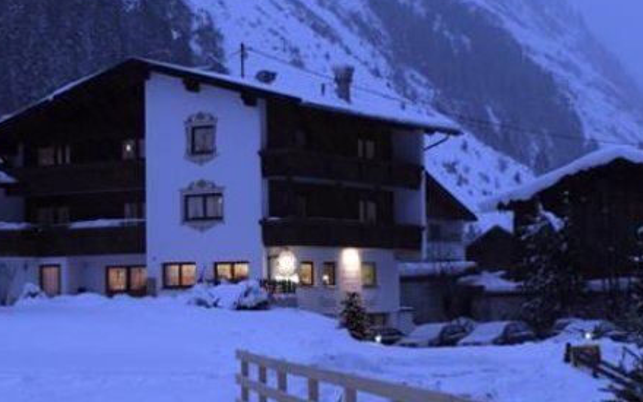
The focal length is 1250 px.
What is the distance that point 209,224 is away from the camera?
50625 millimetres

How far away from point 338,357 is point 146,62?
2538cm

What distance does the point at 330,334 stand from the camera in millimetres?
36356

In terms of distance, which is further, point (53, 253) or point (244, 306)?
point (53, 253)

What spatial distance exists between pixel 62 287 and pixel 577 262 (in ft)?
71.2

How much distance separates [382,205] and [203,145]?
979 cm

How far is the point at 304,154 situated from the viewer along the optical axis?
166 feet

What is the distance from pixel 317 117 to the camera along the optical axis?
175 ft

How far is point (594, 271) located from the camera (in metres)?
52.1

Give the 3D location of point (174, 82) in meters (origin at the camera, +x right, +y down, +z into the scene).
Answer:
(-6.13, -4.94, 51.94)

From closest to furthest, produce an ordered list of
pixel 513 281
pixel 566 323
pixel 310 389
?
pixel 310 389
pixel 566 323
pixel 513 281

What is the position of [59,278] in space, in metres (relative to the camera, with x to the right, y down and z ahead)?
(-11.41, 3.37, 53.94)

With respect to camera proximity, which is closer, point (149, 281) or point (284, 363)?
point (284, 363)

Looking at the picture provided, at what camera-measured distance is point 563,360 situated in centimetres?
2986

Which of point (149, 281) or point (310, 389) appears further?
point (149, 281)

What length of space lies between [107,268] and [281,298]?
1229cm

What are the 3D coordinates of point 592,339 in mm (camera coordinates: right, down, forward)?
(7001, 3590, 32660)

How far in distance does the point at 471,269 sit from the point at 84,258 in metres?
30.3

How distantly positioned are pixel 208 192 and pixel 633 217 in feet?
57.8

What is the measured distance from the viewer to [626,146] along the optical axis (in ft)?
175

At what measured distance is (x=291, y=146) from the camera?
51.1 m

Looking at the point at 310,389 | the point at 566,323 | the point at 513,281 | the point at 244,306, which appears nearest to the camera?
the point at 310,389

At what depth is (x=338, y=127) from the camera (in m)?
54.7
